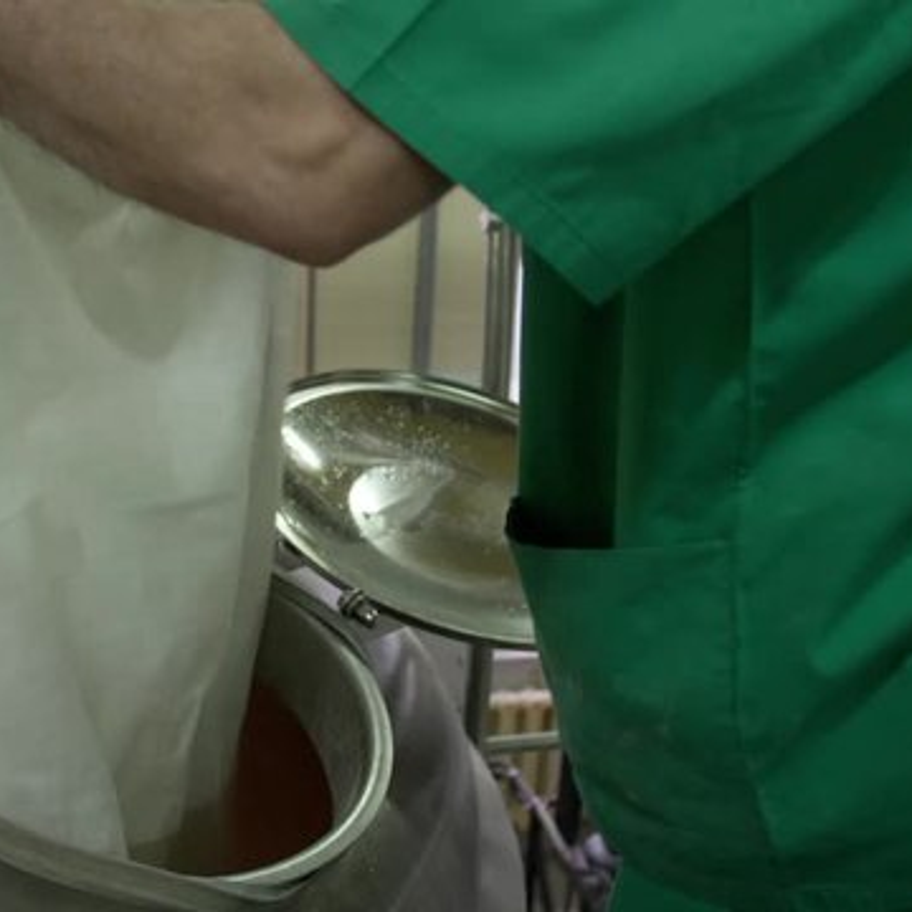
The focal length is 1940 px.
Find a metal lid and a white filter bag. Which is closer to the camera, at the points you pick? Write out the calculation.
Metal lid: at (406, 500), depth ≈ 213.9 cm
White filter bag: at (59, 467), depth ≈ 159.9 cm
Comparison: 159.9 < 213.9
Answer: white filter bag
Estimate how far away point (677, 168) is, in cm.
133.3
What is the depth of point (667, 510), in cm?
150.9
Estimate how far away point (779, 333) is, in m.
1.438
